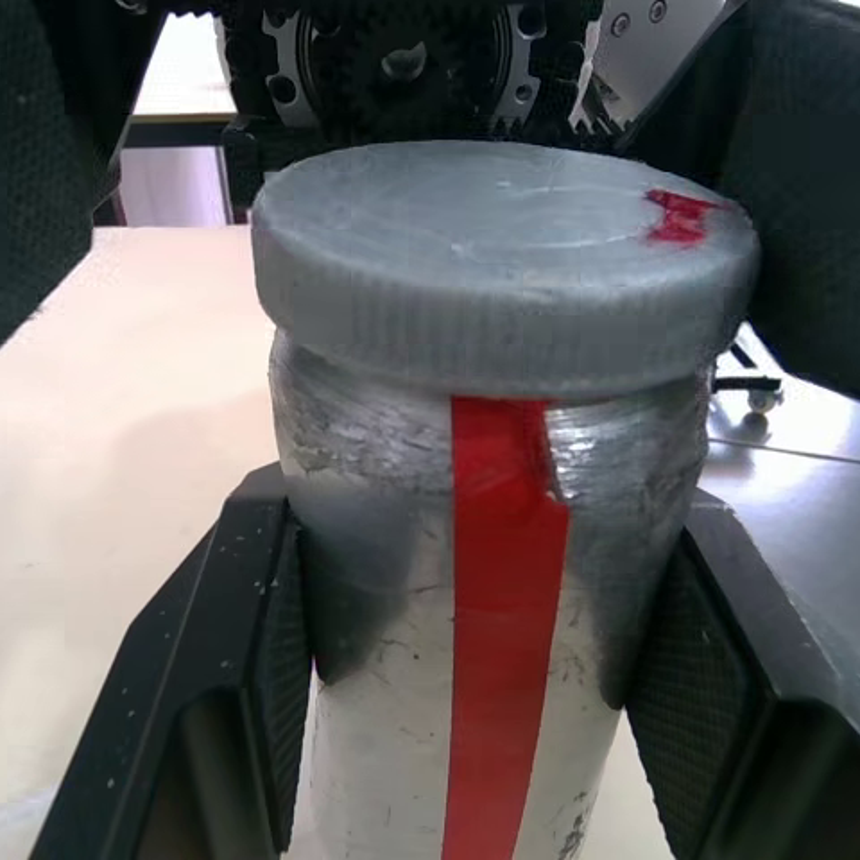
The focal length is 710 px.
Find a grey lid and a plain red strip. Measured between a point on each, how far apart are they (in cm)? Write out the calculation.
Grey lid: at (493, 269), depth ≈ 5.4 cm
Plain red strip: at (509, 524), depth ≈ 6.0 cm
Gap in the image plane ≈ 2.0 cm
Depth gap = 6.0 - 5.4 = 0.6 cm
Straight-line distance = √(gap in the image plane² + depth gap²) = √(2.0² + 0.6²) = 2.1 cm
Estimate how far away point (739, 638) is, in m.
0.061
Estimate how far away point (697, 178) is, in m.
0.080
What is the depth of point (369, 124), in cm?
10.6
